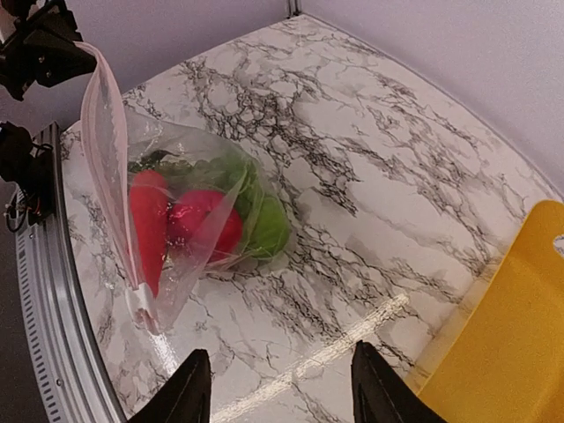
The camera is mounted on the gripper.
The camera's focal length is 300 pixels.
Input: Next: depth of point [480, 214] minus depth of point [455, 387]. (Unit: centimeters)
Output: Approximately 10.5 cm.
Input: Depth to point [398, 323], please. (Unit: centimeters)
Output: Approximately 30.8 cm.
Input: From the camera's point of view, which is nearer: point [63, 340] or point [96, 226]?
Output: Point [63, 340].
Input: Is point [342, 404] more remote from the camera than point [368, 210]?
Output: Nope.
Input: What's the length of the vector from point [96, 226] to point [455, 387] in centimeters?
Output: Approximately 54.0 cm.
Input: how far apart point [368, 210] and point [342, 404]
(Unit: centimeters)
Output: Approximately 24.1 cm.
